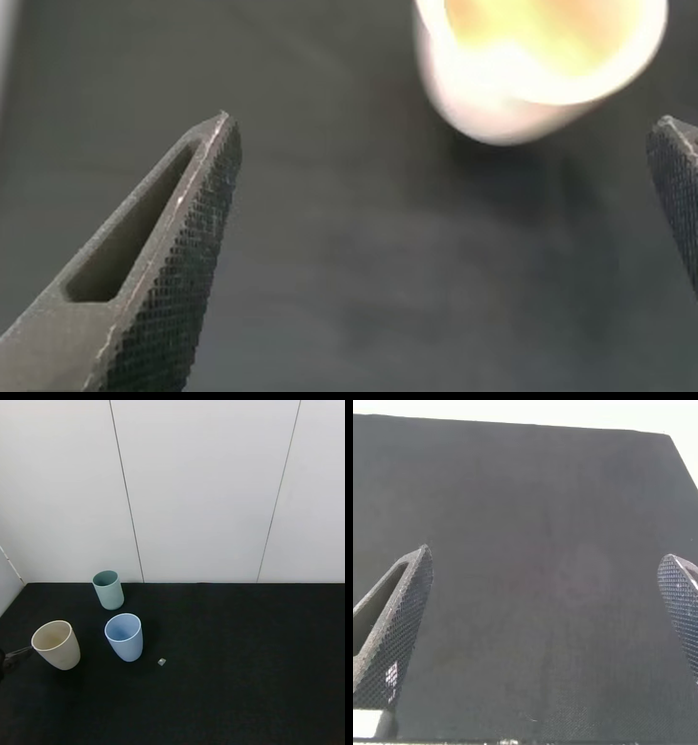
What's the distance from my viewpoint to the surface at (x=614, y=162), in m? ~0.258 m
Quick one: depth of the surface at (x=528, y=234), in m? ~0.255 m
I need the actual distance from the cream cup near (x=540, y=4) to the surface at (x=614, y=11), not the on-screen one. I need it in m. ~0.031 m
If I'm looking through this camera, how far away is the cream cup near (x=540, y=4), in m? ~0.202 m
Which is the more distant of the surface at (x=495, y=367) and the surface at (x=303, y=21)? the surface at (x=303, y=21)
